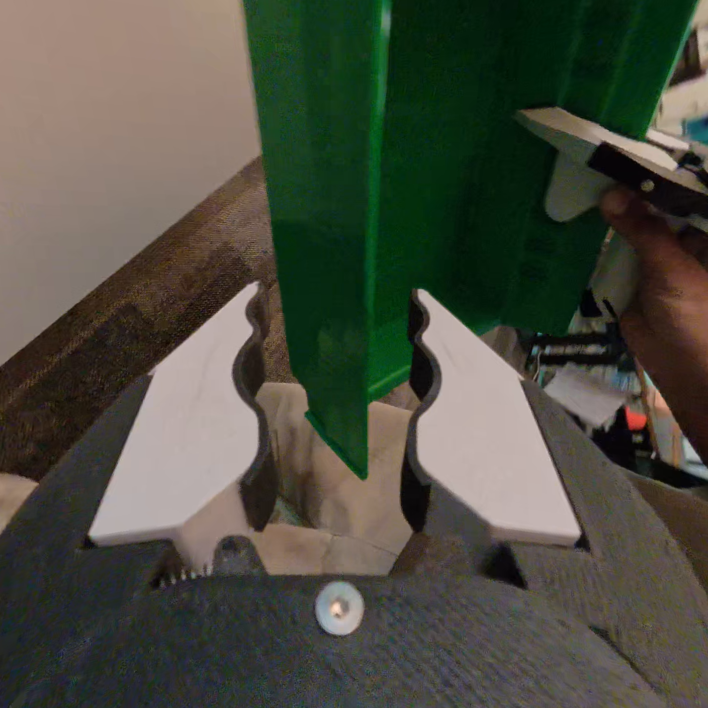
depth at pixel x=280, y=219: 20 centimeters
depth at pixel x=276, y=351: 127 centimeters
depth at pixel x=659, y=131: 26 centimeters
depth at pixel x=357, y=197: 14 centimeters
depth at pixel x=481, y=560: 7 centimeters
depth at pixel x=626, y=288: 29 centimeters
